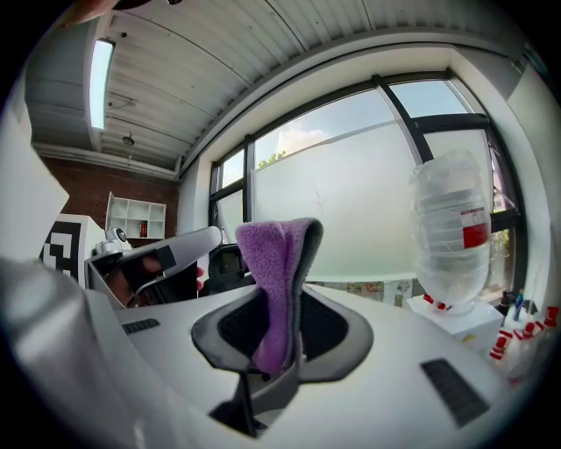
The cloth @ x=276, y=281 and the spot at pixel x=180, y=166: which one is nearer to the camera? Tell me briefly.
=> The cloth @ x=276, y=281, it seems.
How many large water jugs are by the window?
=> One
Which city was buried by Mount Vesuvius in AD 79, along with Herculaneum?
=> Pompeii
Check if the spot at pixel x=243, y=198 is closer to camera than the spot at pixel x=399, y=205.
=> No.
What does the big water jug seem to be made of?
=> Clear plastic
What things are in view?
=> A gripper holding a folded cloth, a large clear water jug, windows, a white surface, bottles with red tops, a wall shelf and a ceiling light.
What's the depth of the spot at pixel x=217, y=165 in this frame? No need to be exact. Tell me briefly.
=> Somewhere near 2.16 meters.
